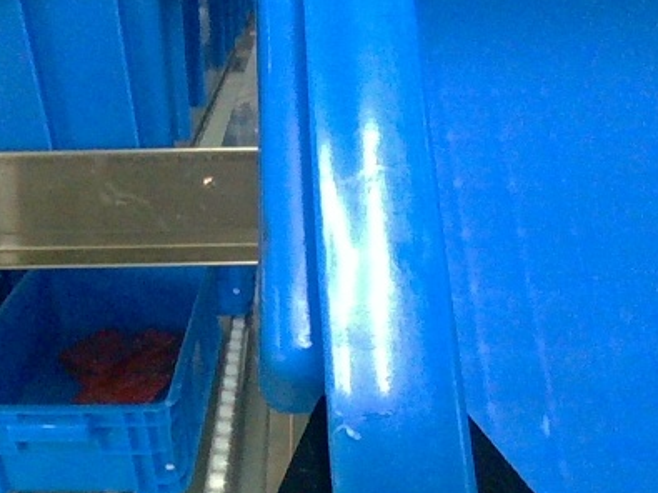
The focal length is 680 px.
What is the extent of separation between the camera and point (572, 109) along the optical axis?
27.8 centimetres

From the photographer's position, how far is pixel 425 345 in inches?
3.06

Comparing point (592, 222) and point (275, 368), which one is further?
point (592, 222)

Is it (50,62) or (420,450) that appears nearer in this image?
(420,450)

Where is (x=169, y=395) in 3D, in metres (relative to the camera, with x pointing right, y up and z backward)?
(-0.200, -0.187, -0.834)

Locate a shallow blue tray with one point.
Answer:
[74, 407]

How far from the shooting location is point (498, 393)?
0.752 feet

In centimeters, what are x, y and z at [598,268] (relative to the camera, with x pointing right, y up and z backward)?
(9.9, -0.8, -24.9)

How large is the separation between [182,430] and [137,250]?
16.94 inches

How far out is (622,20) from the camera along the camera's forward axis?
0.297 metres

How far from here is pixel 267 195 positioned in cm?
9.6

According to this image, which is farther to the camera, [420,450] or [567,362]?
[567,362]

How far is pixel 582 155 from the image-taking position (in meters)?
0.269

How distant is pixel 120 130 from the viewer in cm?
49.0

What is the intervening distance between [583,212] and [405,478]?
21.2cm

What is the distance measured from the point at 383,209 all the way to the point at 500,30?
23.6cm

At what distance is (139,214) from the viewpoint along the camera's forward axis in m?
0.512

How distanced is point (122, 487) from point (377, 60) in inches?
36.82
